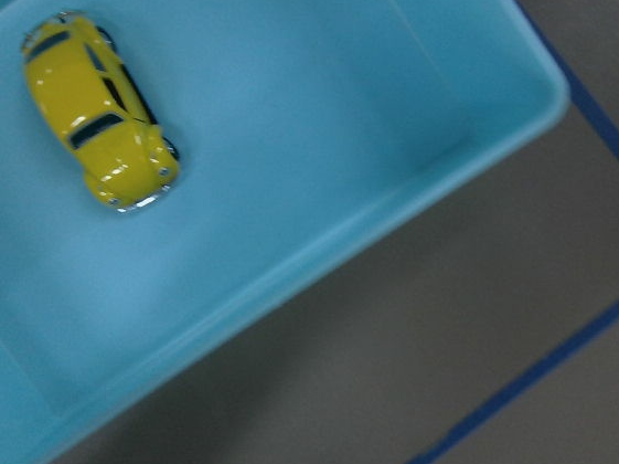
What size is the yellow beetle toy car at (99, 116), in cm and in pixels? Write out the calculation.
Actual size: about 11.4 cm
Edge pixels: (44, 21), (150, 202)
Size in the image = sqrt((150 - 44)^2 + (202 - 21)^2) = 210 px
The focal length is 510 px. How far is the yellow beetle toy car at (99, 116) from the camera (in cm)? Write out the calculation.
Depth = focal length * actual size / size in the image = 510 * 11.4 / 210 = 27.7 cm
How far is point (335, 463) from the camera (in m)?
0.317
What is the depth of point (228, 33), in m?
0.296
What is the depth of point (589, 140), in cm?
30.1
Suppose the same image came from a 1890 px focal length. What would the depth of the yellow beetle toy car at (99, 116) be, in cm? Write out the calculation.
Depth = focal length * actual size / size in the image = 1890 * 11.4 / 210 = 102.6 cm
